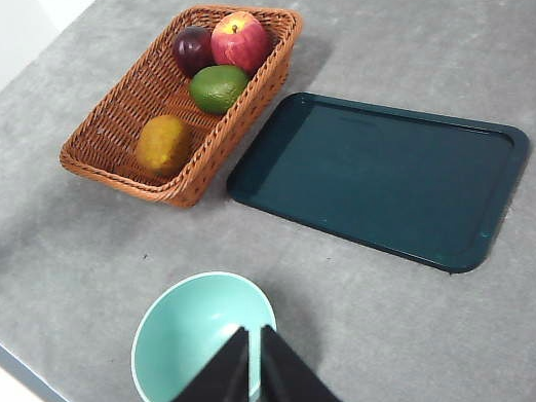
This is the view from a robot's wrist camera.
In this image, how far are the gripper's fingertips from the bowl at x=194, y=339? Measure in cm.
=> 30.2 cm away.
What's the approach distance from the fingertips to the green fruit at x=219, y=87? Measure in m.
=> 0.445 m from the fingertips.
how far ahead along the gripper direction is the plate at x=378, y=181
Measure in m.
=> Around 0.336 m to go.
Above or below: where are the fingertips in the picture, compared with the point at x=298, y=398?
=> The fingertips appear above the point at x=298, y=398 in the picture.
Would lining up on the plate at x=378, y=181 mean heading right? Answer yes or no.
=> Yes
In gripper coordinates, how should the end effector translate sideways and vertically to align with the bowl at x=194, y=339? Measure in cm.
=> The sideways and vertical offset from the gripper's axis to the bowl at x=194, y=339 is 5.2 cm to the left and 16.8 cm down.
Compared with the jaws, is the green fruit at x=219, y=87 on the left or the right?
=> I'd say left.
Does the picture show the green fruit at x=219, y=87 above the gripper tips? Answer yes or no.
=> Yes.
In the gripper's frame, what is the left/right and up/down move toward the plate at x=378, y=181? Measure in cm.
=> You'd move 12.3 cm to the right and 4.8 cm down.
